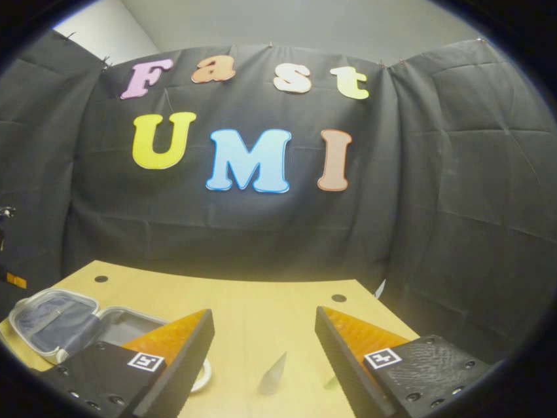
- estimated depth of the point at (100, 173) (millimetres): 718
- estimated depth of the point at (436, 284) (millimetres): 667
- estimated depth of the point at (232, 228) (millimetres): 794
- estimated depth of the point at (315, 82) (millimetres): 830
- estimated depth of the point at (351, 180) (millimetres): 864
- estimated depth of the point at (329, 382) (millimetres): 277
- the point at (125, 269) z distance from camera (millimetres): 609
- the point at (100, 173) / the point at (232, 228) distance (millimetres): 692
